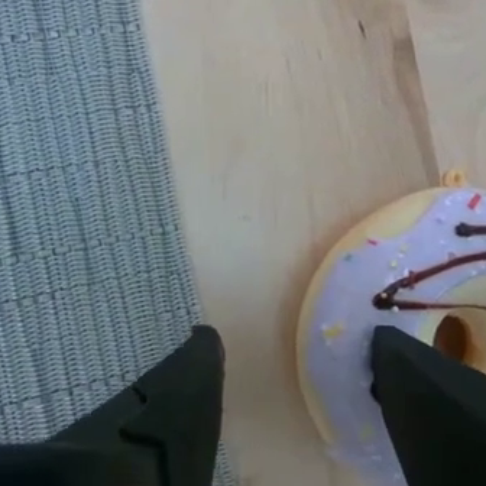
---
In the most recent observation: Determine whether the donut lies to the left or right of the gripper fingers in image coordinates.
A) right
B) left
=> A
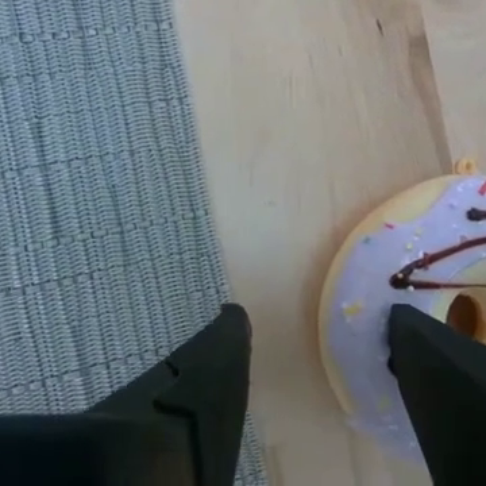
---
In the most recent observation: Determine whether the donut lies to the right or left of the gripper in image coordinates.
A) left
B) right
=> B
